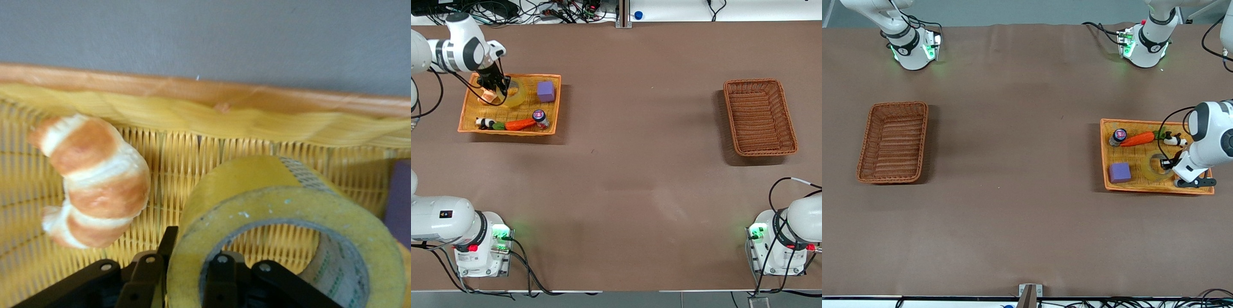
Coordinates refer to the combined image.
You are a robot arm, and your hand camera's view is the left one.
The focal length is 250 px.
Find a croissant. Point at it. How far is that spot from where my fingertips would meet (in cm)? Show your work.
Where the fingertips would meet: pixel (191, 250), depth ≈ 16.4 cm
Croissant: pixel (96, 183), depth ≈ 15.2 cm
Ahead = object depth - fingertip depth = 15.2 - 16.4 = -1.2 cm
Right of the fingertips ≈ -5.8 cm
Down from the fingertips ≈ -4.6 cm
Straight-line distance = √(ahead² + right² + down²) = √((-1.2)² + (-5.8)² + (-4.6)²) = 7.5 cm
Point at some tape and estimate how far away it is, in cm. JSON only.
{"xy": [282, 212], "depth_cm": 10.1}
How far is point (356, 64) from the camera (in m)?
0.179
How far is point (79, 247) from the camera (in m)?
0.177
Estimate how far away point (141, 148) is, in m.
0.194
